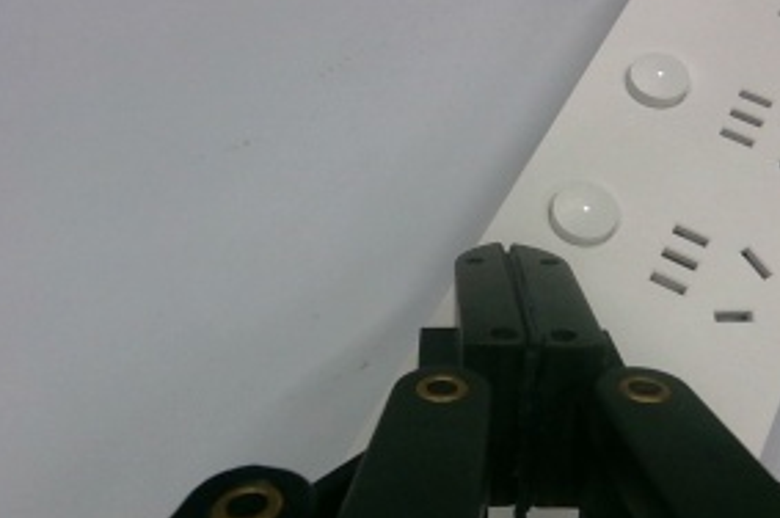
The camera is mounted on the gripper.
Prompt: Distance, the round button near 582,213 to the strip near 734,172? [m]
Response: 0.037 metres

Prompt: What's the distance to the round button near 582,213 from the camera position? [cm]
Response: 13.1 centimetres

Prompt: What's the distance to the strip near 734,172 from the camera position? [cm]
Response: 13.6 centimetres

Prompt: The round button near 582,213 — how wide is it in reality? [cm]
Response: 1.5 centimetres

